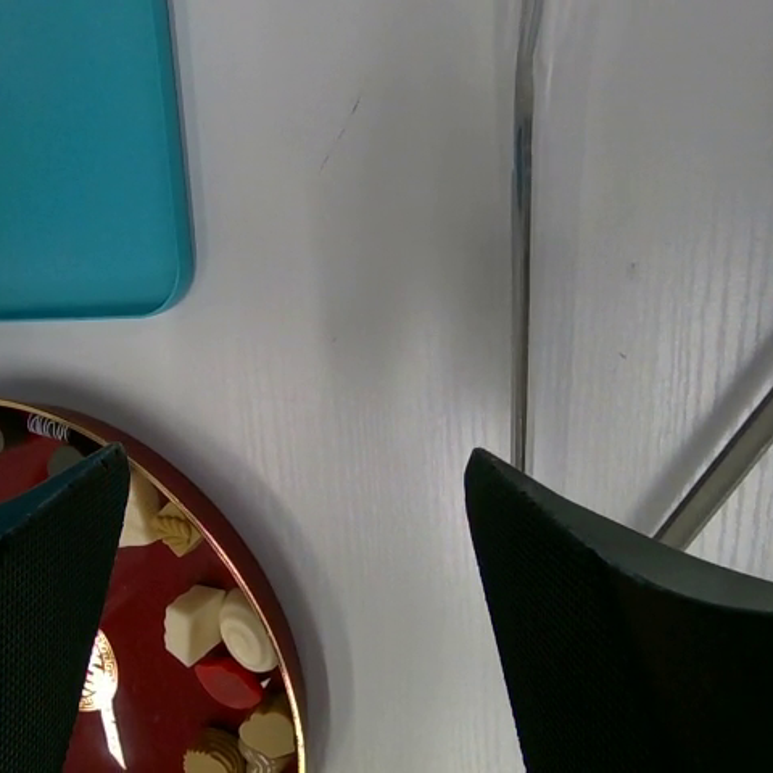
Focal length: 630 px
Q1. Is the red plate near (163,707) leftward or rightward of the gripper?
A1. Left

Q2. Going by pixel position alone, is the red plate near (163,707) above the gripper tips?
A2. No

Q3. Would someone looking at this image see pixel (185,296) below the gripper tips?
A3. No

